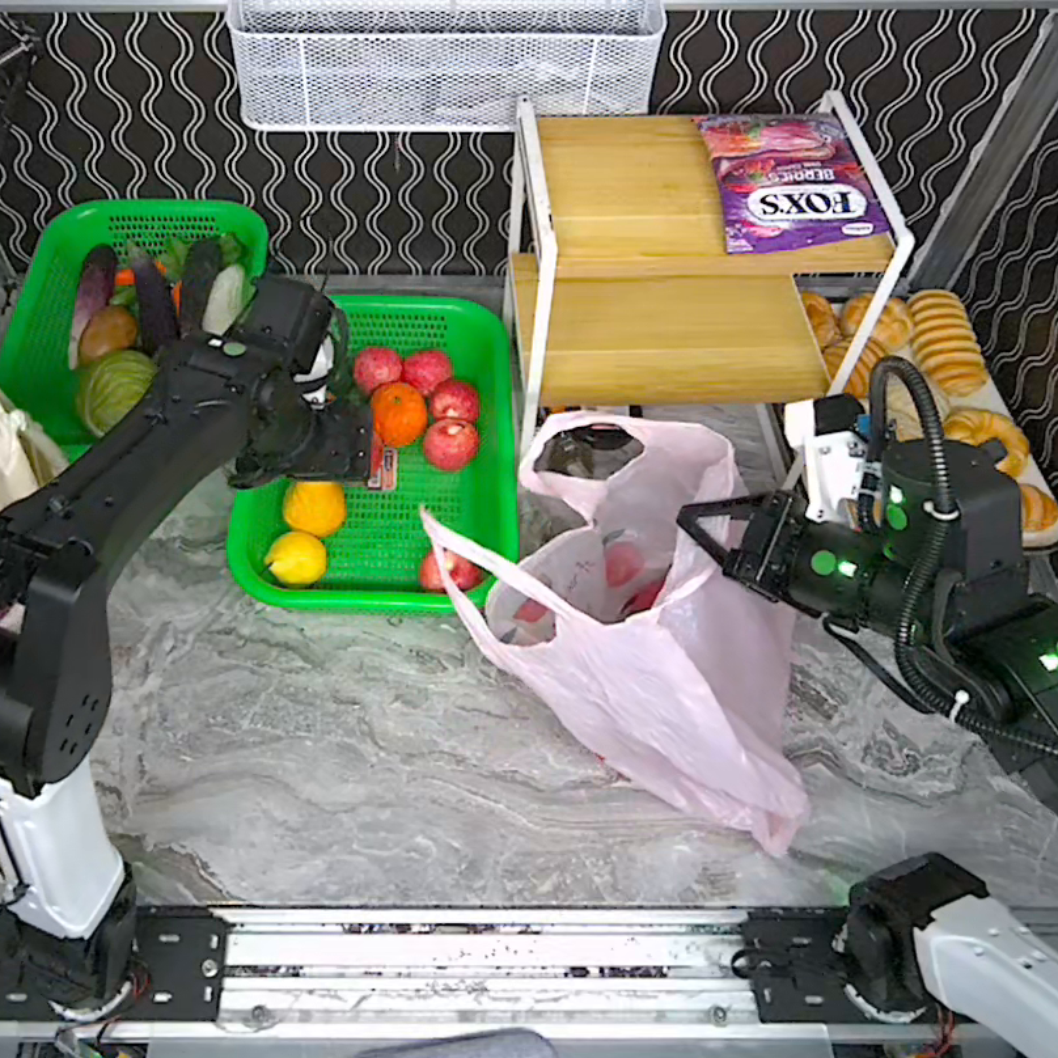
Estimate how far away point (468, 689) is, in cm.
90.7
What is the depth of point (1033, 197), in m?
1.070
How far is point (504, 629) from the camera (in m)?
0.828
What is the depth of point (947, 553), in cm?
53.4
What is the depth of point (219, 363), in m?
0.658
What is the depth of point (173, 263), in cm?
117.8
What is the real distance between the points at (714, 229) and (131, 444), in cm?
50.1
